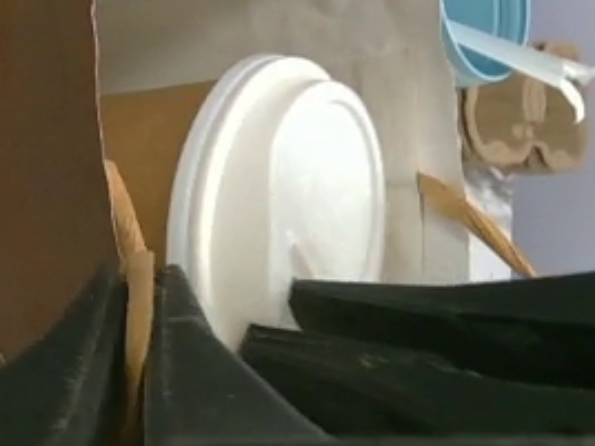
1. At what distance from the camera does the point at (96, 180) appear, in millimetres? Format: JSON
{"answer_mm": 168}
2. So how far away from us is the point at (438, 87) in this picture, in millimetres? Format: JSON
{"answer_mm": 248}
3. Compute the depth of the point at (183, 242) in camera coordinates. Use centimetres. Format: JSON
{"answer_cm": 18.2}
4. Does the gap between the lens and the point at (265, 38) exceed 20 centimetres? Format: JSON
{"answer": true}
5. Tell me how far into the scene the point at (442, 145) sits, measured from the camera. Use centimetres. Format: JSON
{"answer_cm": 25.1}
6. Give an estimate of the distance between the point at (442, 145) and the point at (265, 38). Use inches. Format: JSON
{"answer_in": 2.7}
